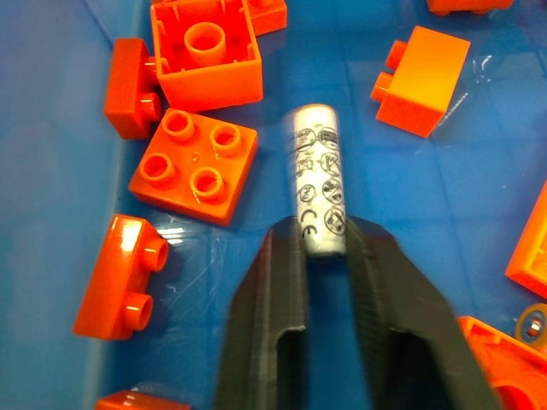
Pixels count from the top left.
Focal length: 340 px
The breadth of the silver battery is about 1.5 cm.
